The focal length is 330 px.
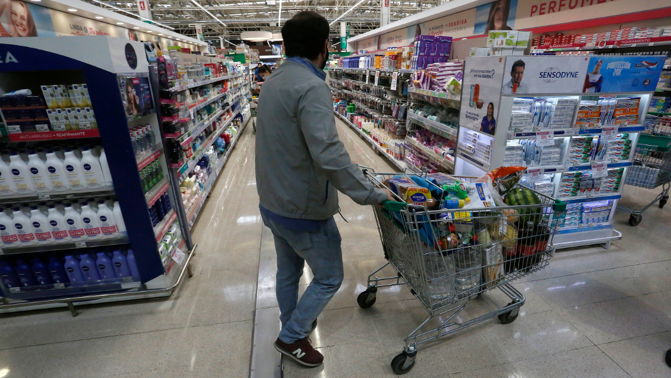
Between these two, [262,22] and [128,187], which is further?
[262,22]

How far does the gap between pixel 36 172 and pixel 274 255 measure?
6.25 ft

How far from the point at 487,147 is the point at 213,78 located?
4.77 metres

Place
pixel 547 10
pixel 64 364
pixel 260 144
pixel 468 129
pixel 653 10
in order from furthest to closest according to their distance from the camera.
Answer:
1. pixel 547 10
2. pixel 653 10
3. pixel 468 129
4. pixel 64 364
5. pixel 260 144

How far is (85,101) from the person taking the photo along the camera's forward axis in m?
2.23

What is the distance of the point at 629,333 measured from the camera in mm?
2256

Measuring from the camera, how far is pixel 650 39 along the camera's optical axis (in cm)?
427

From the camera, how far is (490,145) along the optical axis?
2.84 m

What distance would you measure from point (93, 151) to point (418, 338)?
2.57m

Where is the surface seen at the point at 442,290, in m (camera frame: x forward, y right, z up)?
(1.93, 0.62, -0.59)

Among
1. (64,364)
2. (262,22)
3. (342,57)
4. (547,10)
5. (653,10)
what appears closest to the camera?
(64,364)

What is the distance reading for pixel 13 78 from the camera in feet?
7.66

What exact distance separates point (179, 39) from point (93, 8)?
7.13 m

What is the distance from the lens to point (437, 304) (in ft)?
6.40

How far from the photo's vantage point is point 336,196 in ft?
5.95

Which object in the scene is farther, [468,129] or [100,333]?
[468,129]

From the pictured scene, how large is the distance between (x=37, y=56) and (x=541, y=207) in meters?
3.08

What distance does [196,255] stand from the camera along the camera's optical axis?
337 centimetres

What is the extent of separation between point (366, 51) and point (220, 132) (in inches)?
502

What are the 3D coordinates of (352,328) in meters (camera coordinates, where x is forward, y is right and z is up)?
(2.36, 0.12, -0.98)

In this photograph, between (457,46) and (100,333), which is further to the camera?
(457,46)

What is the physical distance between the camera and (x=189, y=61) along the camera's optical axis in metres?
4.88

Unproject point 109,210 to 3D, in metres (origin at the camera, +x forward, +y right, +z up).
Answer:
(2.39, -1.62, -0.15)
